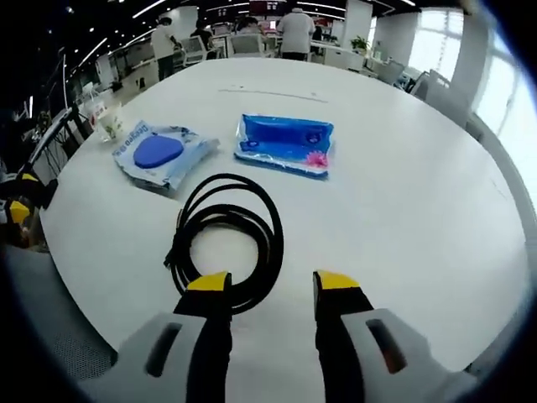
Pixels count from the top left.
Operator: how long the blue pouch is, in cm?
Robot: around 13.3 centimeters
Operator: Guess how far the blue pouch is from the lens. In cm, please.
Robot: around 24.7 centimeters
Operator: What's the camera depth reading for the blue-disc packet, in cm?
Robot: around 23.0 centimeters
